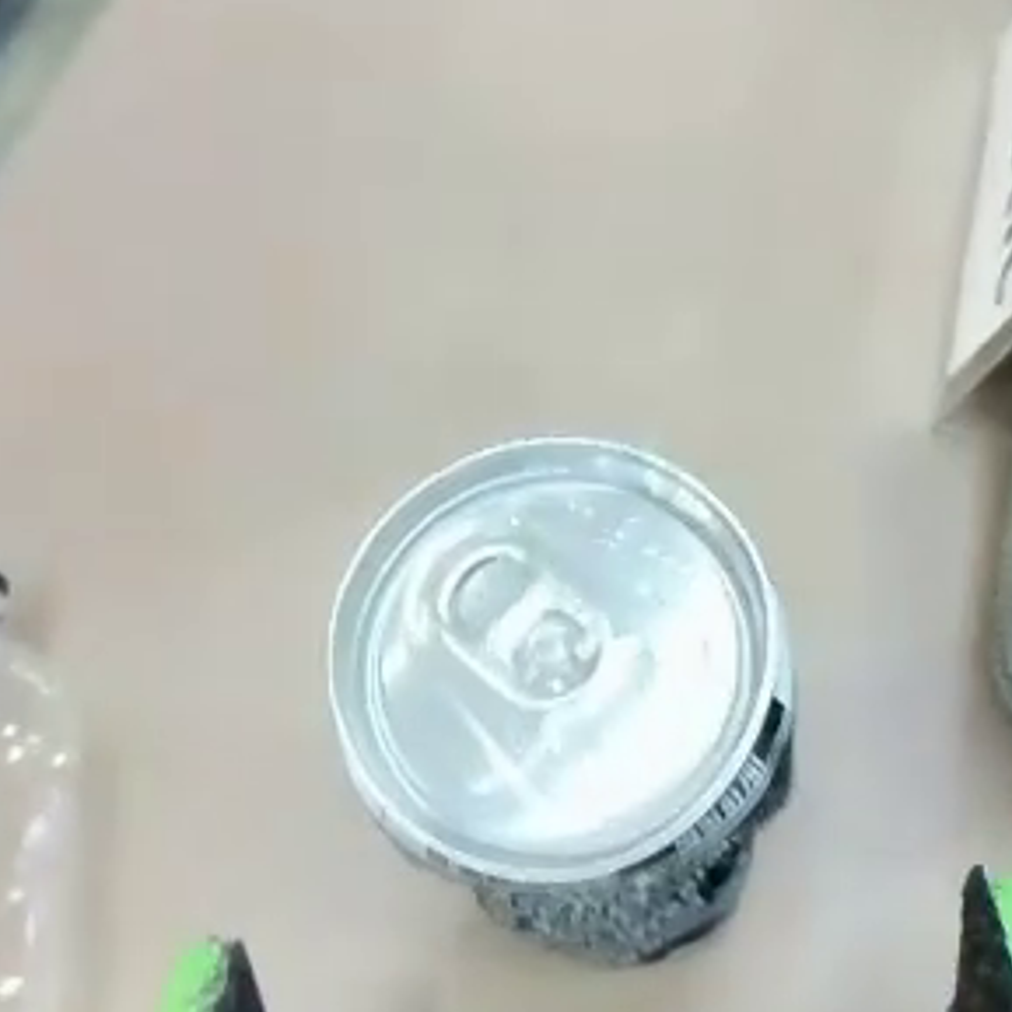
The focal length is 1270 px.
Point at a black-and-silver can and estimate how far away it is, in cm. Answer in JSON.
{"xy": [558, 639], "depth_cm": 14.9}
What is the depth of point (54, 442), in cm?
32.7
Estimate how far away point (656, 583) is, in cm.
15.0
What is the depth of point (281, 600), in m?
0.298
